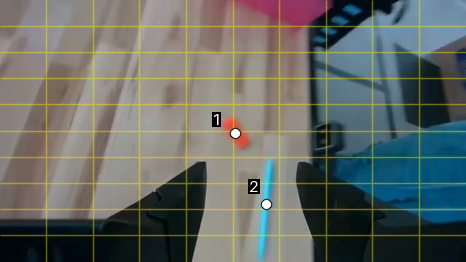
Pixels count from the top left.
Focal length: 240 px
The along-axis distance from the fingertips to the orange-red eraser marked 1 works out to 9.7 in.
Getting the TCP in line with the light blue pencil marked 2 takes 1.4 in right and 6.5 in down.
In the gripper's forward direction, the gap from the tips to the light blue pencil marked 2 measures 7.9 in.
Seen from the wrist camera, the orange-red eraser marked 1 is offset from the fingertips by 0.4 in left.
